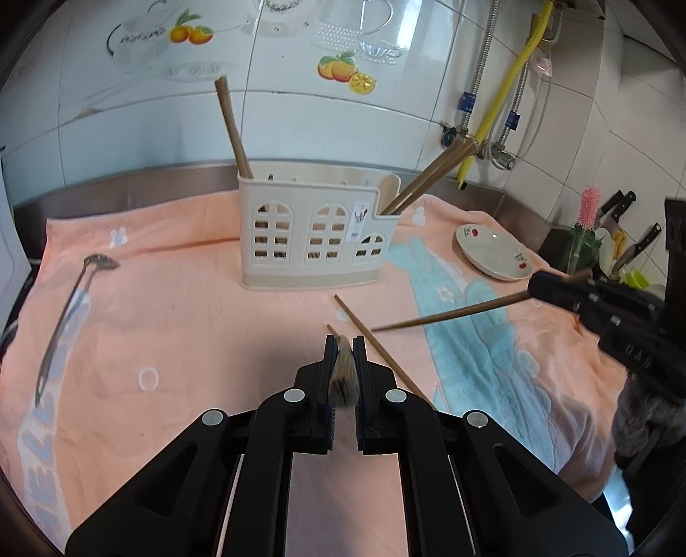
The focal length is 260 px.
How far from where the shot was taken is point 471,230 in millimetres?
539

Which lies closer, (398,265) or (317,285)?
(317,285)

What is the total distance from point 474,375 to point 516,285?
26.4cm

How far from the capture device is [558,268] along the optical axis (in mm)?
511

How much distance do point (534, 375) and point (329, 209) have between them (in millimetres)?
355

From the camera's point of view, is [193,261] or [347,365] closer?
[347,365]

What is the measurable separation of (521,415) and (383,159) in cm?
46.0

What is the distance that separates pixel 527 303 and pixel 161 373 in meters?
0.56

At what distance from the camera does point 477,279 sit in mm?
441

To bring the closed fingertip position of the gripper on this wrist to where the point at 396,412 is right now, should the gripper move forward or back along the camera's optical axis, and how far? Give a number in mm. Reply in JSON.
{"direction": "back", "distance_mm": 58}

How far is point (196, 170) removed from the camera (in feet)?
1.03

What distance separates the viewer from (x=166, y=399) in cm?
18.3

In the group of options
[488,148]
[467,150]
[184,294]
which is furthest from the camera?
[488,148]

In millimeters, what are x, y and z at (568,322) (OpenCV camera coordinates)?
(448, 92, 386)

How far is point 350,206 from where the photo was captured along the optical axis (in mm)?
274

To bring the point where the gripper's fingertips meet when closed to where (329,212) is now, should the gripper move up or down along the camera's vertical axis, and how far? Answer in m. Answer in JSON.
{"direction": "up", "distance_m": 0.102}

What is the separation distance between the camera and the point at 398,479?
0.580 ft

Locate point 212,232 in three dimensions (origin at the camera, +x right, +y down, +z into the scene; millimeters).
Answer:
(-196, -65, 352)

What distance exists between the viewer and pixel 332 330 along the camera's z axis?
0.29 metres

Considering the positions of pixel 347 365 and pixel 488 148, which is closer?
pixel 347 365

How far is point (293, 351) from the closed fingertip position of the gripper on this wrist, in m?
0.15

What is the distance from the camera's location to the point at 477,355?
0.989 feet

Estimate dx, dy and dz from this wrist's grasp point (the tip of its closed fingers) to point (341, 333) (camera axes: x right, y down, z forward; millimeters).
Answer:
(-4, 29, 162)

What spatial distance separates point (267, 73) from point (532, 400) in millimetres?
573

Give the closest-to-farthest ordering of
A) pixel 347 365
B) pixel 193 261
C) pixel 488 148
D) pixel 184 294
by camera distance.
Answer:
pixel 347 365, pixel 184 294, pixel 193 261, pixel 488 148

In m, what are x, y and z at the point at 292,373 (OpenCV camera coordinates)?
(-0.052, 0.095, 0.242)

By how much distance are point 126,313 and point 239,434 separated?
280 millimetres
